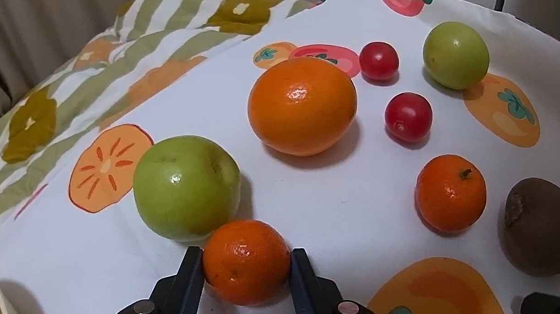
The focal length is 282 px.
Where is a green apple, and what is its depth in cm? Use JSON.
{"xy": [187, 186], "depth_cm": 11.6}
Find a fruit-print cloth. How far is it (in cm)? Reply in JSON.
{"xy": [318, 197], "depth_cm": 14.6}
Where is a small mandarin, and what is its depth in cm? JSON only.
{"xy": [246, 261], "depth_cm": 10.5}
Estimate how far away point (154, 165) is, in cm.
11.9
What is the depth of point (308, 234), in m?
0.135
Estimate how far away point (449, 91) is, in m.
0.167
